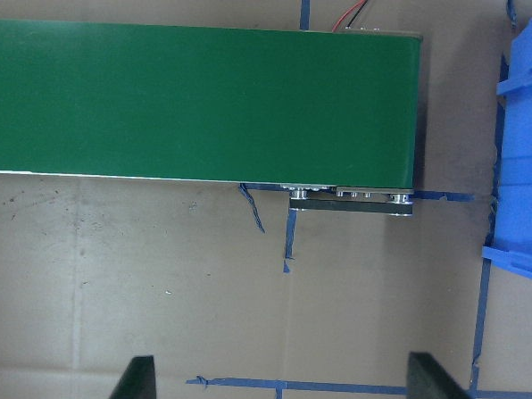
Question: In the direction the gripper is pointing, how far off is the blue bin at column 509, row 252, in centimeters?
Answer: approx. 28.6 cm

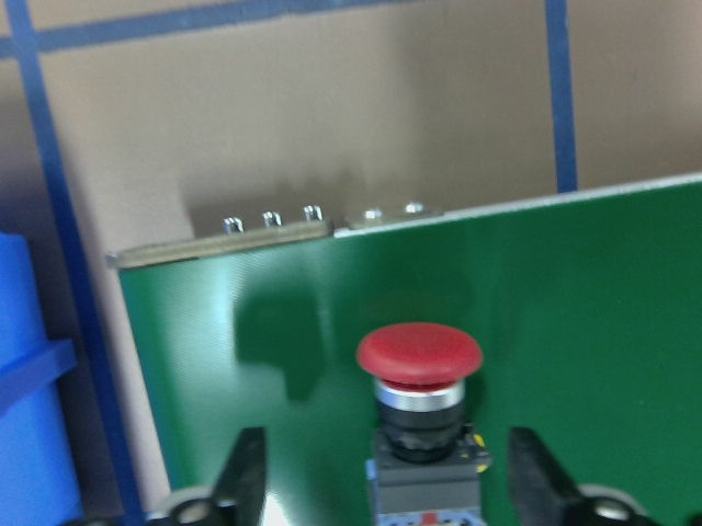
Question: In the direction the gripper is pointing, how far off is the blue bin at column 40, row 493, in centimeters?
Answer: approx. 6.2 cm

